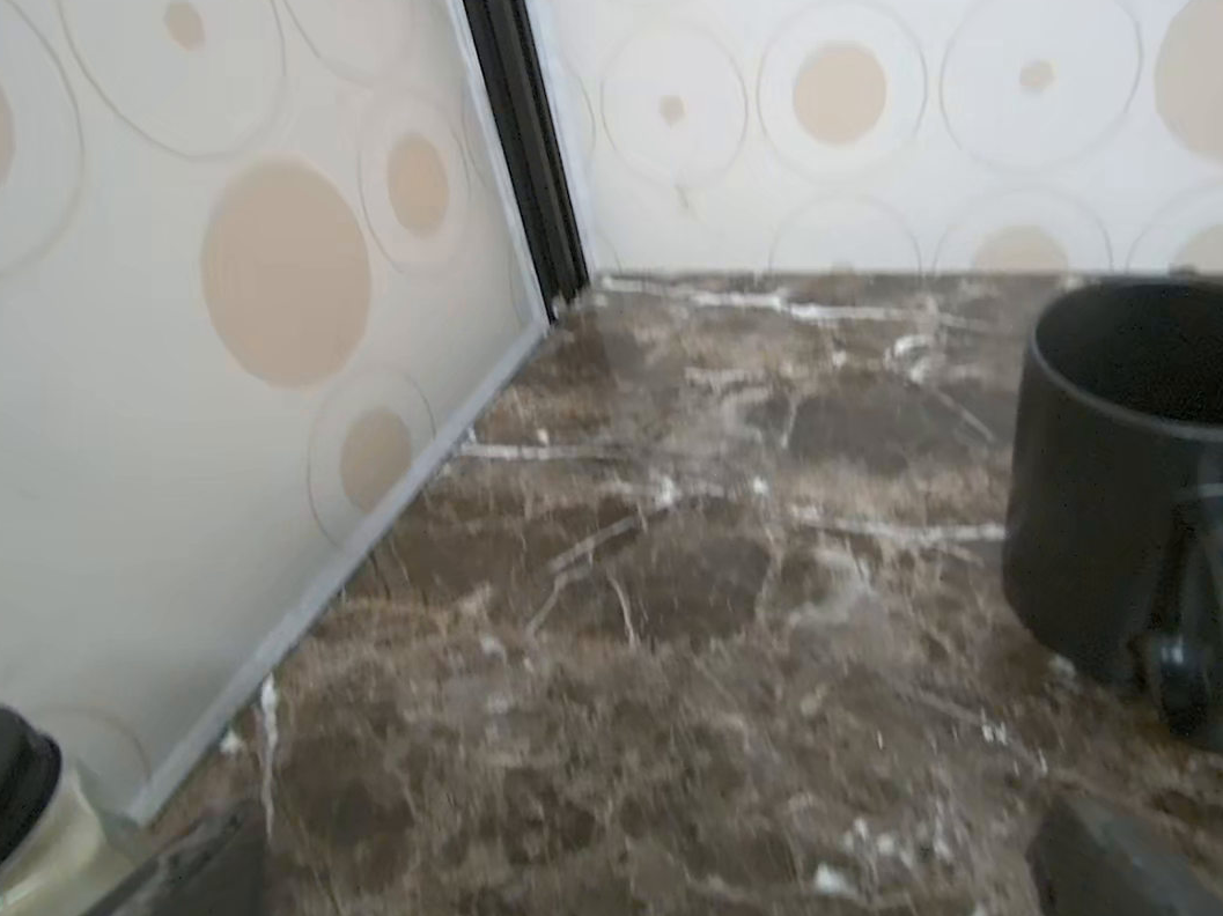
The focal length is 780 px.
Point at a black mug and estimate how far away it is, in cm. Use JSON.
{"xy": [1183, 392], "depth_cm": 27.0}
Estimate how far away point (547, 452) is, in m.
0.402
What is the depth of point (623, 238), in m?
0.589
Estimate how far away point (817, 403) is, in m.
0.396
